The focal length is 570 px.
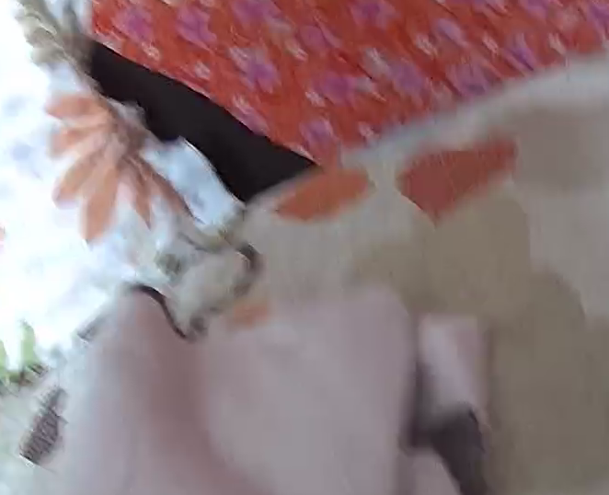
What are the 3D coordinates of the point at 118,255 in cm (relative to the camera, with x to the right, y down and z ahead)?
(-16.7, -0.2, 49.1)

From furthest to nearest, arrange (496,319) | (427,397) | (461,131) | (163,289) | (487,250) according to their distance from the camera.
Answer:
1. (163,289)
2. (461,131)
3. (487,250)
4. (496,319)
5. (427,397)

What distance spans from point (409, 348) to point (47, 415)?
366 mm

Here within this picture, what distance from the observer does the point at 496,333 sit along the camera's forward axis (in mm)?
256

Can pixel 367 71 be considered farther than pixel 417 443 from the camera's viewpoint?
Yes

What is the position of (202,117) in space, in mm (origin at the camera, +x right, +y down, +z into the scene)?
(-99, -125, 524)

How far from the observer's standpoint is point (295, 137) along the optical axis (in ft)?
1.762

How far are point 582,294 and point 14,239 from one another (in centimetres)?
47.5

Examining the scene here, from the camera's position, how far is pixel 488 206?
0.327 metres

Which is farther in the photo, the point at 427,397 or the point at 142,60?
the point at 142,60

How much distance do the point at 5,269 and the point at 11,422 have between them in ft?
0.475

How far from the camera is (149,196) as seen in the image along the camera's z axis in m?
0.489

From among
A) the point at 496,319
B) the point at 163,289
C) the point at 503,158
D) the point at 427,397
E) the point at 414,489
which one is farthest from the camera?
the point at 163,289

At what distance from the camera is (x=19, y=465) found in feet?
1.421

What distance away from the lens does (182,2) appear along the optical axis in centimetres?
46.8

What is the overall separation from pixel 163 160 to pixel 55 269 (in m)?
0.134

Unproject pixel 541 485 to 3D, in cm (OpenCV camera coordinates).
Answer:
(9.0, 9.0, 18.8)

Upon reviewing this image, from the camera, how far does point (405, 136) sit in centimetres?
47.0

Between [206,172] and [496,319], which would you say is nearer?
[496,319]

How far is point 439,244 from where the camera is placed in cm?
32.1

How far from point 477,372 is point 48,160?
41.3 cm

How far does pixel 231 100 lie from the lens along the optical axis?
0.520 metres

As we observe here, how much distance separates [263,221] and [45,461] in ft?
0.861
